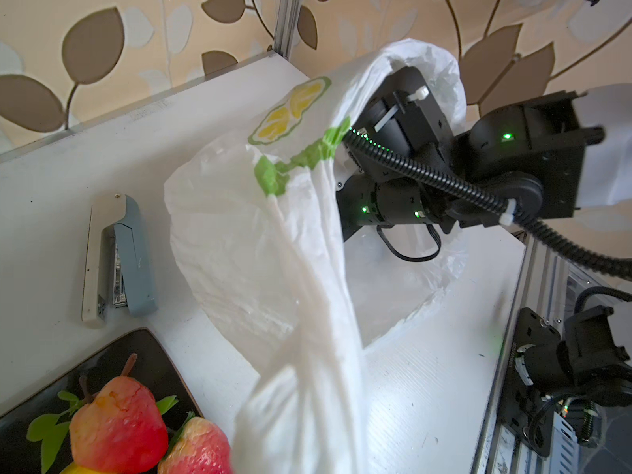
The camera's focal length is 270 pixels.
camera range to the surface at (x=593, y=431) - 40 cm
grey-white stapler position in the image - (x=118, y=259)
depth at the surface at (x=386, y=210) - 25 cm
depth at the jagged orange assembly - No jagged orange assembly in view
